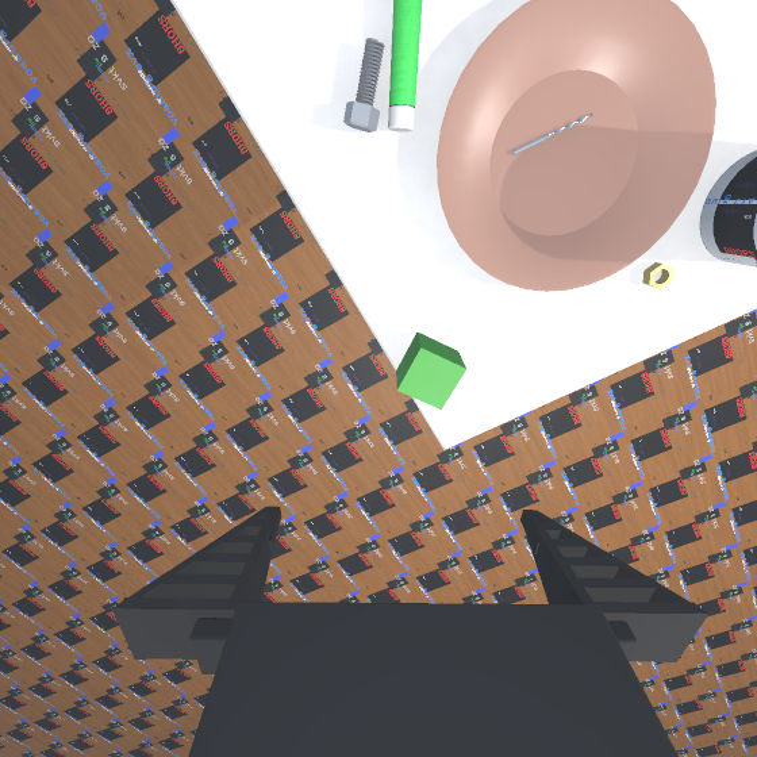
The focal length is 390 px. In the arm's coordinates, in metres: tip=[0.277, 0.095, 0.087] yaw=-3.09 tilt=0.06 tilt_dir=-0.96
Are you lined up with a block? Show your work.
Block: at (430, 371)
Spot straight below the gripper: (394, 355)
Offset right in the picture ≈ 0.026 m
Offset up in the picture ≈ 0.004 m
Picture right, in the arm's axes = (cos(yaw), sin(yaw)) = (cos(-3.09), sin(-3.09)) = (-0.999, -0.052)
Picture up, in the arm's axes = (-sin(yaw), cos(yaw)) = (0.052, -0.999)
Move = offset right * picture right + offset up * picture up = 0.026 * (-0.999, -0.052) + 0.004 * (0.052, -0.999) = (-0.026, -0.005) m
Target = tip + move = (0.277, 0.095) + (-0.026, -0.005) = (0.251, 0.090) m
Distance to move = sqrt((-0.026)^2 + (-0.005)^2) = 0.026 m
Lined up (within 0.02 m)? 0.026 >= 0.02, so no
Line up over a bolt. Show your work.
Bolt: at (367, 89)
Spot straight below the gripper: (394, 355)
Offset right in the picture ≈ -0.025 m
Offset up in the picture ≈ 0.178 m
Picture right, in the arm's axes = (cos(yaw), sin(yaw)) = (cos(-3.09), sin(-3.09)) = (-0.999, -0.052)
Picture up, in the arm's axes = (-sin(yaw), cos(yaw)) = (0.052, -0.999)
Move = offset right * picture right + offset up * picture up = -0.025 * (-0.999, -0.052) + 0.178 * (0.052, -0.999) = (0.034, -0.177) m
Target = tip + move = (0.277, 0.095) + (0.034, -0.177) = (0.311, -0.082) m
Distance to move = sqrt(0.034^2 + (-0.177)^2) = 0.180 m
Lined up before moving (within 0.02 m)? 0.180 >= 0.02, so no
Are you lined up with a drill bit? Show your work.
Drill bit: at (548, 135)
Spot straight below the gripper: (394, 355)
Offset right in the picture ≈ 0.091 m
Offset up in the picture ≈ 0.157 m
Picture right, in the arm's axes = (cos(yaw), sin(yaw)) = (cos(-3.09), sin(-3.09)) = (-0.999, -0.052)
Picture up, in the arm's axes = (-sin(yaw), cos(yaw)) = (0.052, -0.999)
Move = offset right * picture right + offset up * picture up = 0.091 * (-0.999, -0.052) + 0.157 * (0.052, -0.999) = (-0.083, -0.162) m
Target = tip + move = (0.277, 0.095) + (-0.083, -0.162) = (0.194, -0.067) m
Distance to move = sqrt((-0.083)^2 + (-0.162)^2) = 0.182 m
Lined up (within 0.02 m)? 0.182 >= 0.02, so no
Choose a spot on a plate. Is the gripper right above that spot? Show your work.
Plate: at (588, 168)
Spot straight below the gripper: (394, 355)
Offset right in the picture ≈ 0.123 m
Offset up in the picture ≈ 0.140 m
Picture right, in the arm's axes = (cos(yaw), sin(yaw)) = (cos(-3.09), sin(-3.09)) = (-0.999, -0.052)
Picture up, in the arm's axes = (-sin(yaw), cos(yaw)) = (0.052, -0.999)
Move = offset right * picture right + offset up * picture up = 0.123 * (-0.999, -0.052) + 0.140 * (0.052, -0.999) = (-0.116, -0.146) m
Target = tip + move = (0.277, 0.095) + (-0.116, -0.146) = (0.161, -0.051) m
Distance to move = sqrt((-0.116)^2 + (-0.146)^2) = 0.186 m
Lined up (within 0.02 m)? 0.186 >= 0.02, so no
